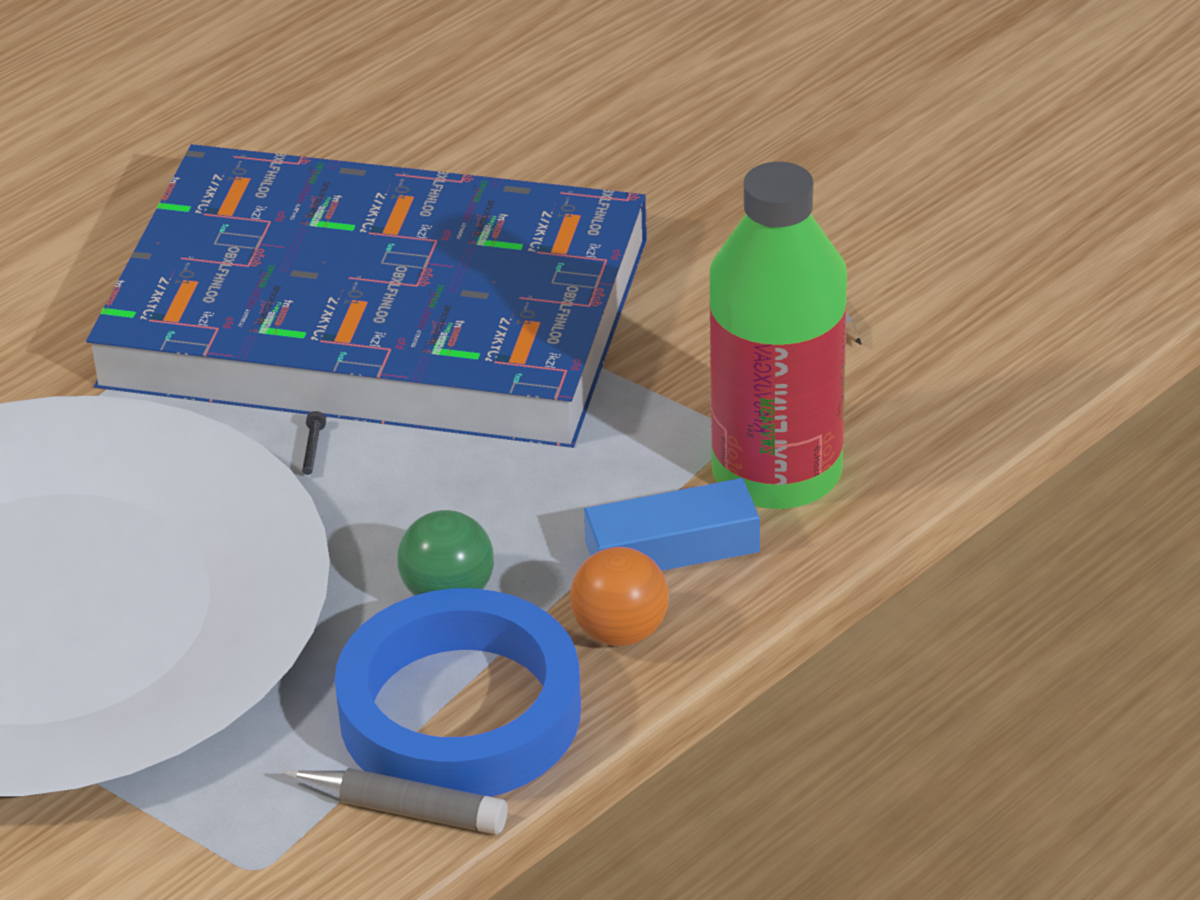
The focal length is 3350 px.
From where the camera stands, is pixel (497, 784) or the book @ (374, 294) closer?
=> pixel (497, 784)
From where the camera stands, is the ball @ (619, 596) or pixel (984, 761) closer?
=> the ball @ (619, 596)
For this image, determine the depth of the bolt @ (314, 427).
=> 5.1 feet
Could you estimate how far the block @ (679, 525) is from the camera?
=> 4.9 feet
